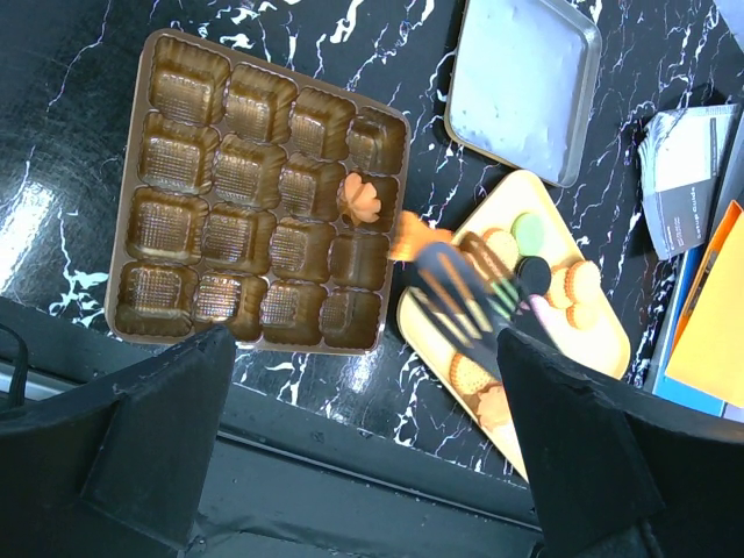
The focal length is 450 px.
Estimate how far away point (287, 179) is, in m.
0.338
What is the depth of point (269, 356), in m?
0.355
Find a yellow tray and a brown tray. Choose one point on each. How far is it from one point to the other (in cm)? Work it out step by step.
Yellow tray: at (600, 349), depth ≈ 55.1 cm
Brown tray: at (234, 235), depth ≈ 32.6 cm
Offset across the image ≈ 39.5 cm
Depth offset = 55.1 − 32.6 = 22.5 cm
Total distance = √(offset across the image² + depth offset²) = √(39.5² + 22.5²) = 45.5 cm
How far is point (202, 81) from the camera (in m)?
0.300
